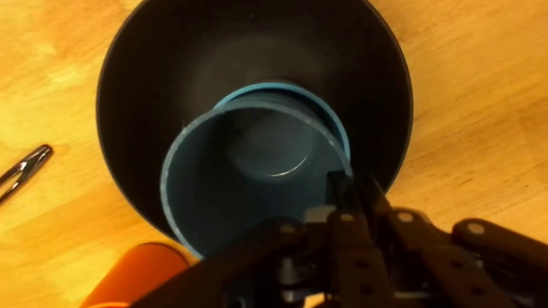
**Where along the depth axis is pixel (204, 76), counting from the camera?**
0.279 m

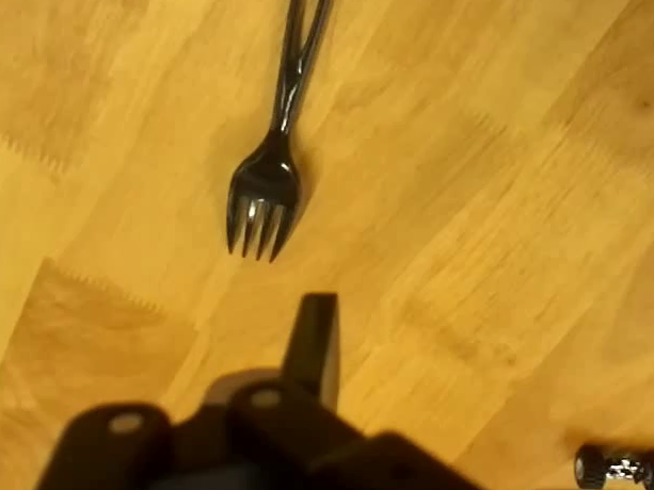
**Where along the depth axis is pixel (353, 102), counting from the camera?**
0.310 m

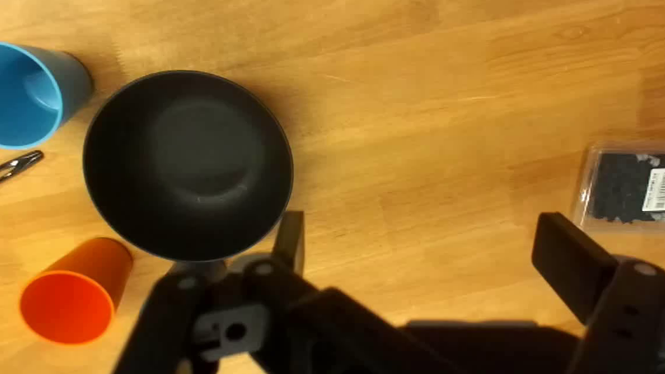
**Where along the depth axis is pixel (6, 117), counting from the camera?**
0.349 m

